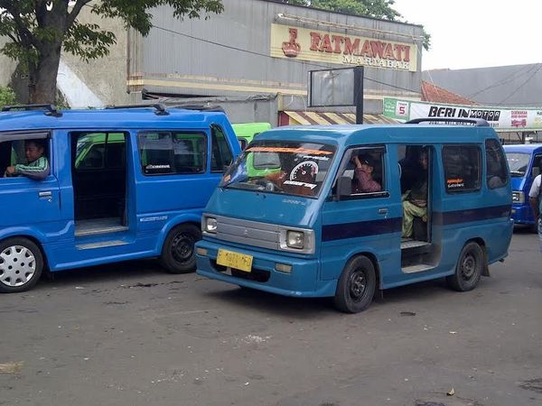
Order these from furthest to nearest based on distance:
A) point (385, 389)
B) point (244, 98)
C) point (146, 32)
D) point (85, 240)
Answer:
point (244, 98)
point (146, 32)
point (85, 240)
point (385, 389)

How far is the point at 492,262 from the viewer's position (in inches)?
353

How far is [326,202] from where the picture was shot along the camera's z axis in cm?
683

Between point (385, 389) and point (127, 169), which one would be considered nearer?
point (385, 389)

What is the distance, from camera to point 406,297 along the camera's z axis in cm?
823

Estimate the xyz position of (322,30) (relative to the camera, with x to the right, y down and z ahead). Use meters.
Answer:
(1.97, -6.69, 26.20)

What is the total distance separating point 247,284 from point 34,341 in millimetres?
2214

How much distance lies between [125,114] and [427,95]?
1000 inches

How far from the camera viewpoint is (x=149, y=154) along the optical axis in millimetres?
8820

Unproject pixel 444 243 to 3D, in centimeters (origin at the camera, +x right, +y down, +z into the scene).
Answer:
(210, 48, 817)

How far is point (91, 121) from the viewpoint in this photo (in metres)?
8.18

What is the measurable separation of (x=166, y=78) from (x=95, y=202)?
43.0ft

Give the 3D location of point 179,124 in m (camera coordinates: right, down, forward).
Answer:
(-1.23, -1.06, 9.12)

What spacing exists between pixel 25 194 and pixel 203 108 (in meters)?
3.27

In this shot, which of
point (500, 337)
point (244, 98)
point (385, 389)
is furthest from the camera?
point (244, 98)

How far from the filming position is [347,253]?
703 centimetres

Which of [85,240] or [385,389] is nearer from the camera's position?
[385,389]

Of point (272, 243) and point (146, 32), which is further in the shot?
point (146, 32)

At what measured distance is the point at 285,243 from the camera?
6.84 metres

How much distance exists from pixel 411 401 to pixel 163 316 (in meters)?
2.98

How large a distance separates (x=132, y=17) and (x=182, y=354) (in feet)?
24.2

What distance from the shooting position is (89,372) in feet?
17.1

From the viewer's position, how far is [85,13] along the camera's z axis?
2273 centimetres
